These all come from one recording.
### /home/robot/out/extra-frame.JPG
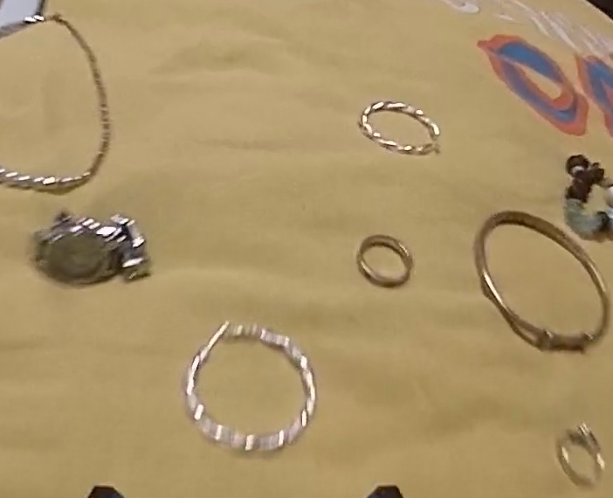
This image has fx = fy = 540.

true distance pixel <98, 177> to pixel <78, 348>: 3 inches
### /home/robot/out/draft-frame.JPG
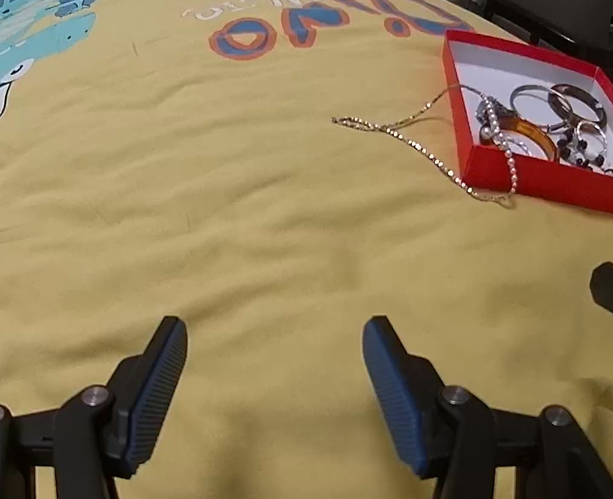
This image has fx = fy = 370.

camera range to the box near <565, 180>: 8 inches
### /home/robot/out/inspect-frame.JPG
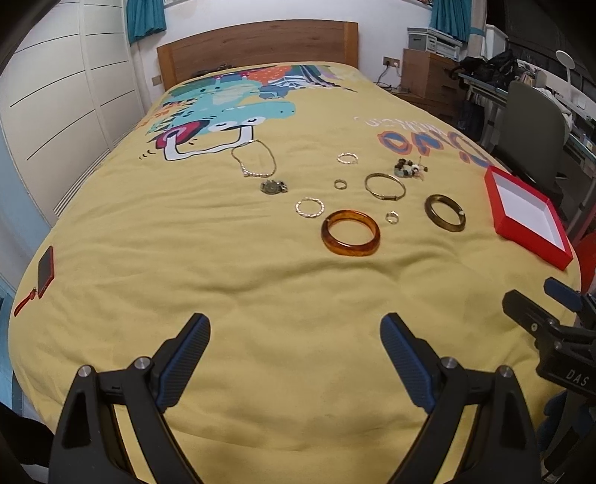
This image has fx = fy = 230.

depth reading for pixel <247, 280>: 10 inches
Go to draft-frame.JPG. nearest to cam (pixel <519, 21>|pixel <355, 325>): pixel <355, 325>
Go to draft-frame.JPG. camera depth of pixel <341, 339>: 7 inches
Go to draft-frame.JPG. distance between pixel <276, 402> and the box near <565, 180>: 9 inches
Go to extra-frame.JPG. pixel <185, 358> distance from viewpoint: 6 inches
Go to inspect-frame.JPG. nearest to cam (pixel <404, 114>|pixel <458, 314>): pixel <458, 314>
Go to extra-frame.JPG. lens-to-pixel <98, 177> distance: 8 inches
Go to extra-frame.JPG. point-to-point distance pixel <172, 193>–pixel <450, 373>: 5 inches
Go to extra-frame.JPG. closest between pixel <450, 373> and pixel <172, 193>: pixel <450, 373>
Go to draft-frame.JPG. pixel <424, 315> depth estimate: 7 inches
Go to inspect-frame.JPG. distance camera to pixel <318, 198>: 13 inches
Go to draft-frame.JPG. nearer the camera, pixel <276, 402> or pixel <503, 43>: pixel <276, 402>
